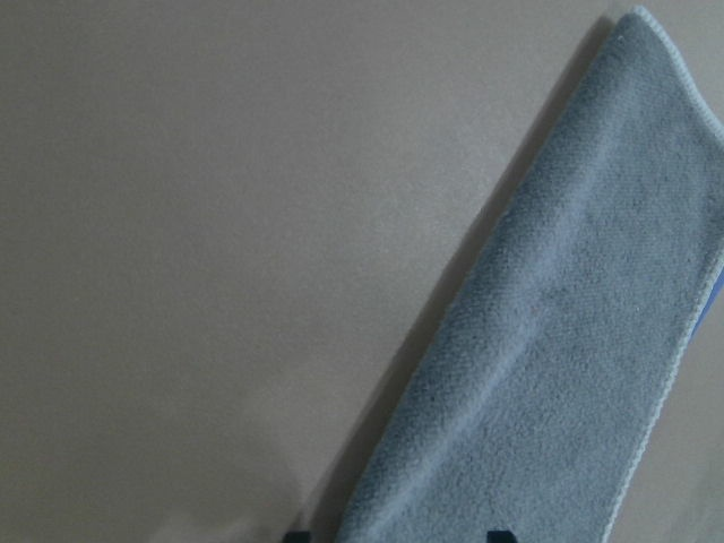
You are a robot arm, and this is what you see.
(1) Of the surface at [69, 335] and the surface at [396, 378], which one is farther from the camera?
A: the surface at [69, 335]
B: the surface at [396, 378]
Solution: B: the surface at [396, 378]
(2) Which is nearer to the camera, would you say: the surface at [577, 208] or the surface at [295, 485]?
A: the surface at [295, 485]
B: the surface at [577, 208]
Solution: A: the surface at [295, 485]
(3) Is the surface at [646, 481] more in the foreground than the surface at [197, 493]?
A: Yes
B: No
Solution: B: No
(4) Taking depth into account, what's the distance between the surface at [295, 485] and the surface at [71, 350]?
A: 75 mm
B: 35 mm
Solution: A: 75 mm
